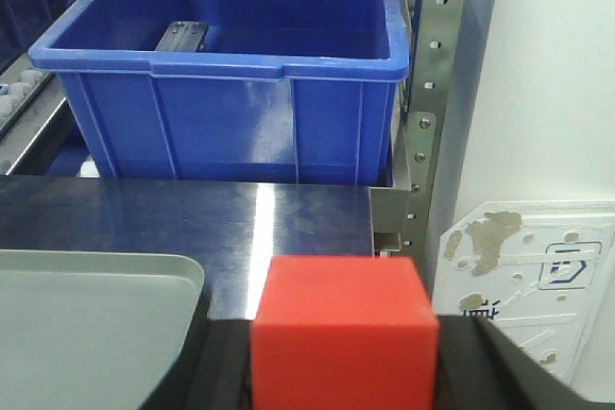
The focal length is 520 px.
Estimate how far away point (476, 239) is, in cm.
85.0
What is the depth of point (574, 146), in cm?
77.2
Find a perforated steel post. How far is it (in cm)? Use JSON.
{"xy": [425, 122], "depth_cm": 66.5}
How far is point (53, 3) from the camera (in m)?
0.875
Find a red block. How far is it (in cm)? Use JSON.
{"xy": [345, 361], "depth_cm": 8.6}
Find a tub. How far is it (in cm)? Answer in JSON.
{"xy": [228, 95], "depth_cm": 50.3}
